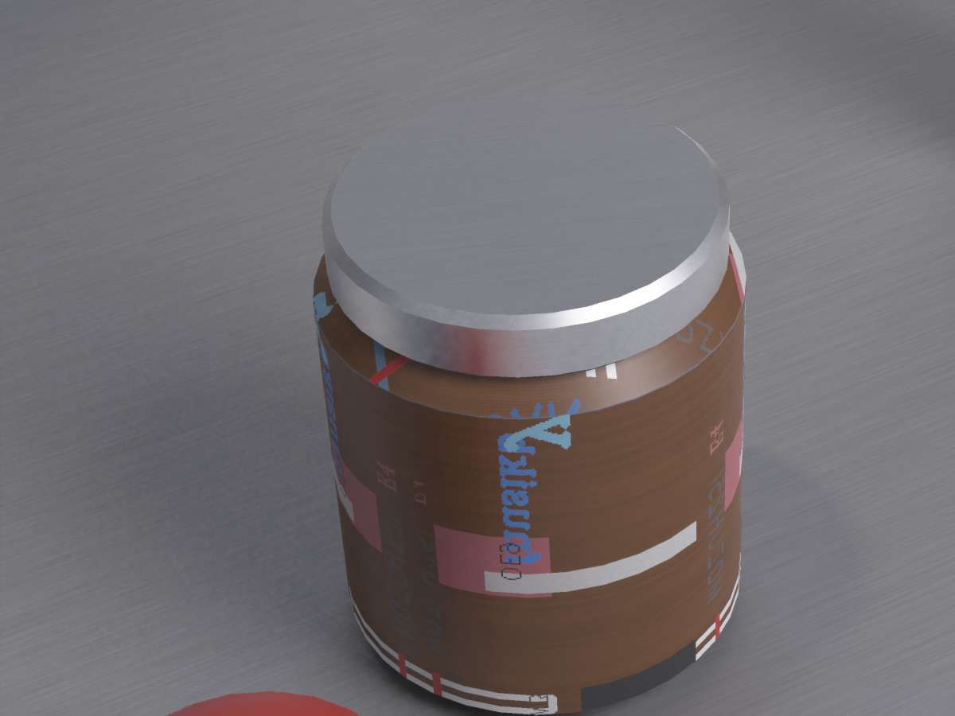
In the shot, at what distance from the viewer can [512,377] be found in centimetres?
43.8

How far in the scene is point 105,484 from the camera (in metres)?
0.56

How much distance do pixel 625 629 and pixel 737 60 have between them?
263 millimetres

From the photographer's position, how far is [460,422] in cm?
44.2

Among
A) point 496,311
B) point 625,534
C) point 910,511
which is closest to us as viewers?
point 496,311

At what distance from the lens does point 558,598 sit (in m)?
0.47

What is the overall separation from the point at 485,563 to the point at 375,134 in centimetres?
23.7

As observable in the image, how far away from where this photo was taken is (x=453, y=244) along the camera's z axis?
0.45m

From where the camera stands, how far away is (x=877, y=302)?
1.969 feet

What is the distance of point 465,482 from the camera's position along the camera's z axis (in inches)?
17.77

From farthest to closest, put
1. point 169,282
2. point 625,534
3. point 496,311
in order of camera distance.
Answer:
point 169,282 > point 625,534 > point 496,311

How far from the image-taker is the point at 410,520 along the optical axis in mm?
466

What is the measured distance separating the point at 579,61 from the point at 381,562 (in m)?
0.26

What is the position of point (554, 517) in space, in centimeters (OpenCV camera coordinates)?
(1.5, 3.1, 45.4)

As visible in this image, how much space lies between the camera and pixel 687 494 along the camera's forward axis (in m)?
0.47

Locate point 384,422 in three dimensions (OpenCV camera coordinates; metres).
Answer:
(-0.018, 0.012, 0.453)

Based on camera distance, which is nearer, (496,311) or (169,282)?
(496,311)

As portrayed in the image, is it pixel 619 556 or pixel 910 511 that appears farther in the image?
pixel 910 511

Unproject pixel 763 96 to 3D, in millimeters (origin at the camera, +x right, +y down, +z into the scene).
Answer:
(82, -75, 678)

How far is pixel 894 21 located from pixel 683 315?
0.29 meters

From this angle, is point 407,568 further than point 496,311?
Yes

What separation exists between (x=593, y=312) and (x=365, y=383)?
0.05 meters
